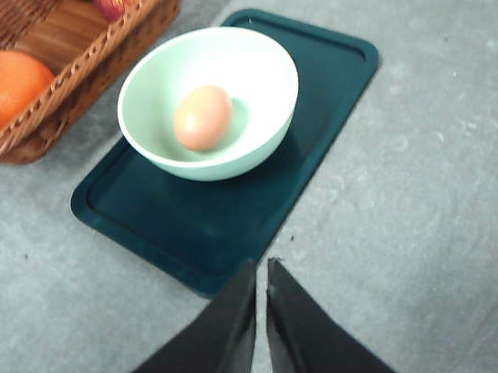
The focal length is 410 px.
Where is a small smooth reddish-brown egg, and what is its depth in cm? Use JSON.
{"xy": [202, 116], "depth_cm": 32.0}
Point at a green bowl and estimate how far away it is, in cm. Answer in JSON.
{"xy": [241, 61], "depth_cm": 33.8}
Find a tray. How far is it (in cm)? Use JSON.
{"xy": [196, 230], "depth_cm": 31.1}
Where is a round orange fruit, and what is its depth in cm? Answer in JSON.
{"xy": [2, 80], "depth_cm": 32.7}
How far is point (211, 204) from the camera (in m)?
0.321
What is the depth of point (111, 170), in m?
0.349
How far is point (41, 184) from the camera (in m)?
0.354
